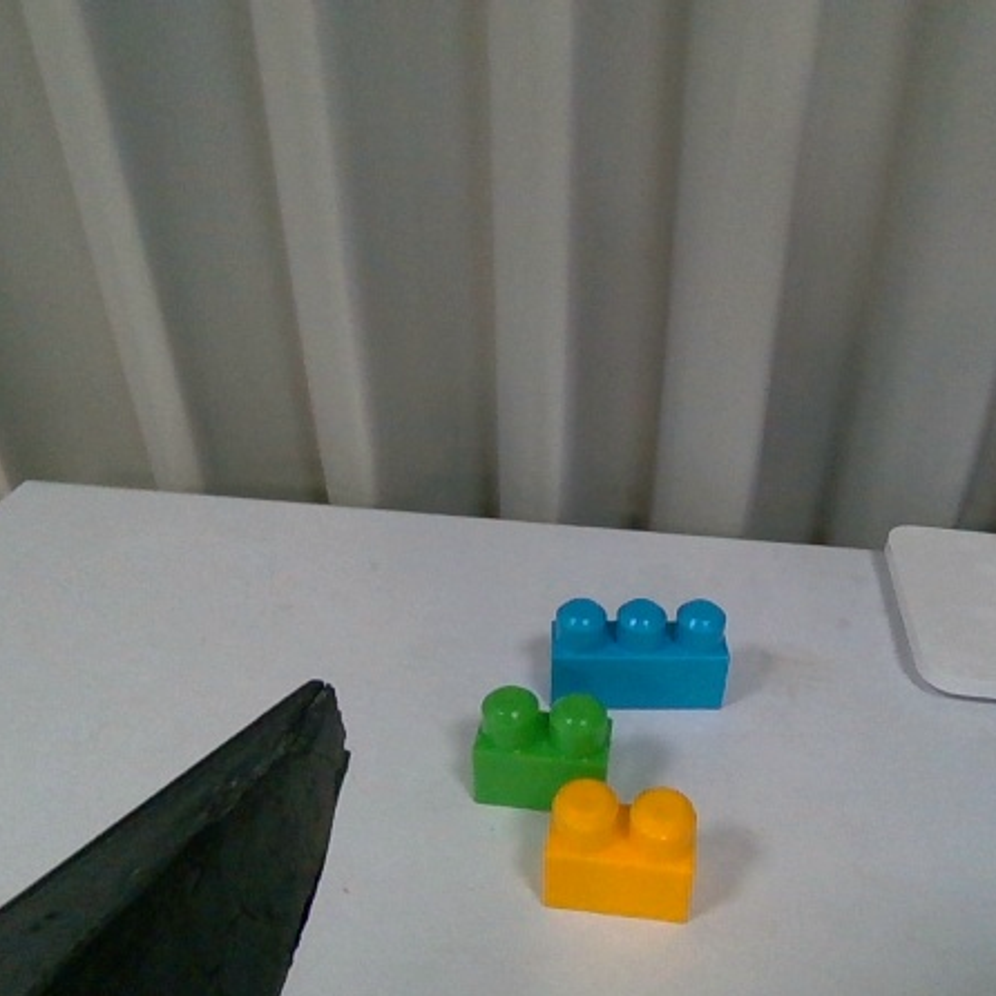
I need to move sideways to line up with the yellow block, and the move is 9 millimeters left.
Depth-wise, along the approach, the yellow block lies in front of the fingers by 177 millimeters.
